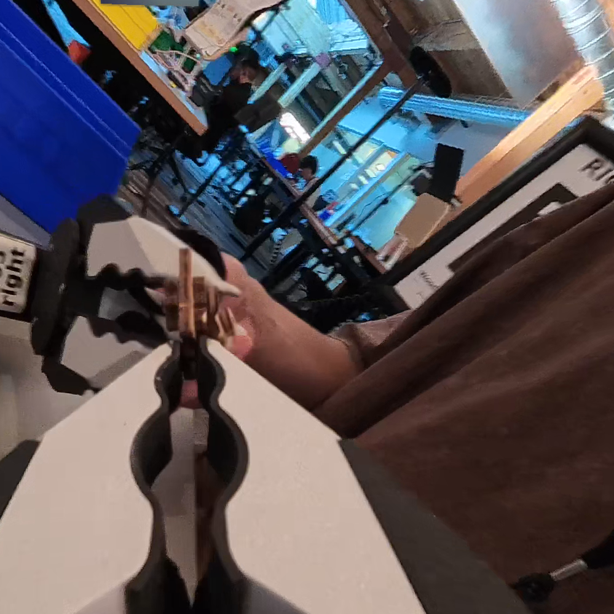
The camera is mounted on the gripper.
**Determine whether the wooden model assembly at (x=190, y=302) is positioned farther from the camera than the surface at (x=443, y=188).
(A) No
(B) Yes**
(A) No

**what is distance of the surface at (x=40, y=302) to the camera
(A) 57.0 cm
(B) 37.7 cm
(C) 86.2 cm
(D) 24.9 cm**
(D) 24.9 cm

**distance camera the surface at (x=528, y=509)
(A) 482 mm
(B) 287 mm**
(B) 287 mm

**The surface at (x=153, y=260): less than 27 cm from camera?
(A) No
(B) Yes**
(B) Yes

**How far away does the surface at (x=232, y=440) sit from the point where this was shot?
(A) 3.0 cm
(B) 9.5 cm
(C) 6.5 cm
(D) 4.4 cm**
(B) 9.5 cm

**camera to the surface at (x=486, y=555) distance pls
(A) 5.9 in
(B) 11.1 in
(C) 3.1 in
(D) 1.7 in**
(B) 11.1 in

